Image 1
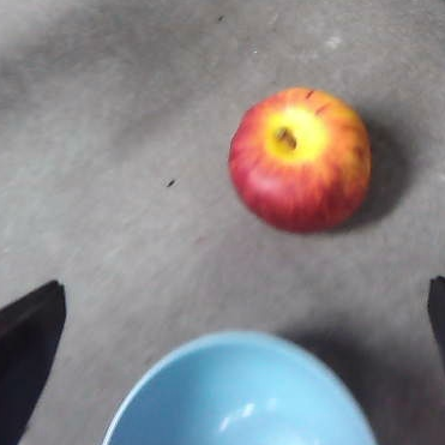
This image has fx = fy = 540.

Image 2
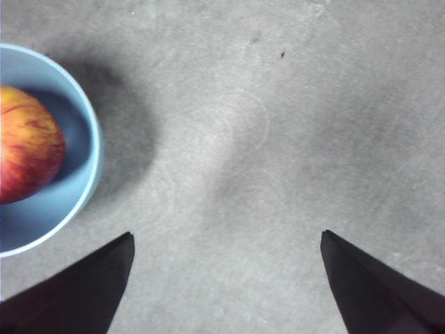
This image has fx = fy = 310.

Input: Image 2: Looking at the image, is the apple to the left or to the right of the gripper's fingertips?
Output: left
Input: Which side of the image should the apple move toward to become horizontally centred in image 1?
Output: left
